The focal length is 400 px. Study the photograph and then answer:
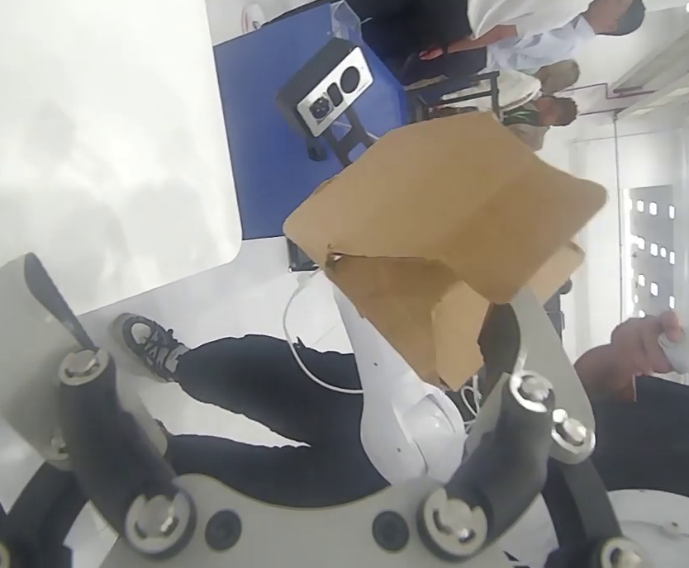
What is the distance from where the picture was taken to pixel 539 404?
0.263ft

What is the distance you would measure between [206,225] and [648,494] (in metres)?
0.58

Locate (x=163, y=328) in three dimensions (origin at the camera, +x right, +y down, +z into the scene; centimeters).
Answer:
(-62.5, 15.4, 132.6)

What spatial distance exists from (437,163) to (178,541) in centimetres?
12.4

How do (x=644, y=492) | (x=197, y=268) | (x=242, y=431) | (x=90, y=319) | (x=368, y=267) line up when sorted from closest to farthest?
1. (x=368, y=267)
2. (x=644, y=492)
3. (x=197, y=268)
4. (x=90, y=319)
5. (x=242, y=431)

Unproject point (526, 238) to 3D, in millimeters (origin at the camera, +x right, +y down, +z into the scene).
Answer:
(43, -11, 95)

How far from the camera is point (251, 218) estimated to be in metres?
0.79

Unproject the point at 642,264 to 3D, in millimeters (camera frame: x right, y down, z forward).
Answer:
(4347, -281, 5950)

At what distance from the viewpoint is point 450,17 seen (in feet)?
5.40

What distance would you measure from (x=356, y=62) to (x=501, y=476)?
27.0 cm

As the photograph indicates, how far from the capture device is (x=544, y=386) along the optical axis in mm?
84

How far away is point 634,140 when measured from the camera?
5.83m

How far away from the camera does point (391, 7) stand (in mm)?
1674

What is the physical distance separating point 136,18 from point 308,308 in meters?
1.97

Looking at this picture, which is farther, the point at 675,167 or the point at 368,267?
the point at 675,167

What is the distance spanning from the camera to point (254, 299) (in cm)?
184.0

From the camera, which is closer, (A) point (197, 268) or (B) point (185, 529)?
(B) point (185, 529)

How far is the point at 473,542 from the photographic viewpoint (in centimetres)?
5.9

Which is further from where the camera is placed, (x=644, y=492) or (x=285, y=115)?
(x=644, y=492)

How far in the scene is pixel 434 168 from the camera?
13.3 centimetres

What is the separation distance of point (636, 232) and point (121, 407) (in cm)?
737.5

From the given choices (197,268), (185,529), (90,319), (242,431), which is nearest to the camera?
(185,529)

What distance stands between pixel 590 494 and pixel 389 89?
3.734 feet
